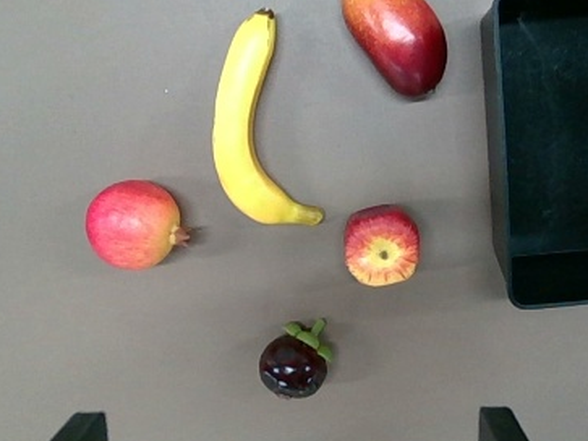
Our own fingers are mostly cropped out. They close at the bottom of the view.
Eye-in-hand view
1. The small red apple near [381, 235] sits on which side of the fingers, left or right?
Right.
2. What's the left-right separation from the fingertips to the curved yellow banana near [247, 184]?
Left by 7 centimetres.
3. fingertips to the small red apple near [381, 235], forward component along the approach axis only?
35 centimetres.
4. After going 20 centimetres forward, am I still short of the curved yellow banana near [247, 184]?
Yes.
